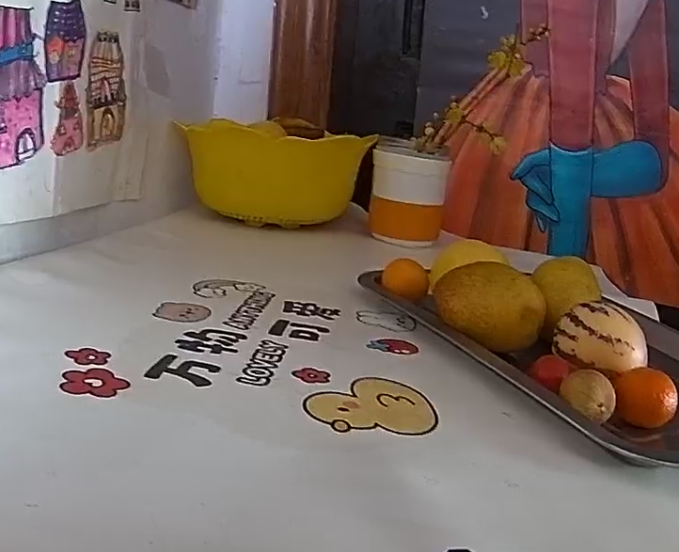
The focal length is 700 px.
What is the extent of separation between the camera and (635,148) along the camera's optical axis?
1025 mm

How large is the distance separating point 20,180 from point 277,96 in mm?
458

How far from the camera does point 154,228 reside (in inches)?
25.74

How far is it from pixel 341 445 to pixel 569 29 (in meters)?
0.931

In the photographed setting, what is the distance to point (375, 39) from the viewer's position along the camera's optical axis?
3.357ft

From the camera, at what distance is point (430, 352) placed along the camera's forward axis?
39.9 centimetres

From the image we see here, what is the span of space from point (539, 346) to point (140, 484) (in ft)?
0.957

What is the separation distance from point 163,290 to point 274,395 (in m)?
0.173

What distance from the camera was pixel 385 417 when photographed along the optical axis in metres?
0.301

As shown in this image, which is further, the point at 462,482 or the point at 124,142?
the point at 124,142

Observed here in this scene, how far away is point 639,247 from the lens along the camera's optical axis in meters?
1.058

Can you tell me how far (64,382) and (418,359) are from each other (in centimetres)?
19.3

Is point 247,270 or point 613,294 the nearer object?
point 247,270

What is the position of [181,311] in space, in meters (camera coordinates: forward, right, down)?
(0.405, -0.093, 0.021)

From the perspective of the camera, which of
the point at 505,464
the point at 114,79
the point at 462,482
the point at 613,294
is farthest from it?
the point at 613,294

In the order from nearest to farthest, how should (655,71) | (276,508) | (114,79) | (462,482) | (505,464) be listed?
(276,508)
(462,482)
(505,464)
(114,79)
(655,71)

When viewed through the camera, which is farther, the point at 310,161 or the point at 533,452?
the point at 310,161

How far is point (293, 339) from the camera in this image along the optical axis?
1.266ft

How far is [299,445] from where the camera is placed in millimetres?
260

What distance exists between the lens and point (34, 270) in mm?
430

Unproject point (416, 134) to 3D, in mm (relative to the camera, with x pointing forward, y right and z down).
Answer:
(1051, 120, -216)

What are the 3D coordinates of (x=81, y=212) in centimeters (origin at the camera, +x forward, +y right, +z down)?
(54.3, -20.8, -5.6)

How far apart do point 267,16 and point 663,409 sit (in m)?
0.682
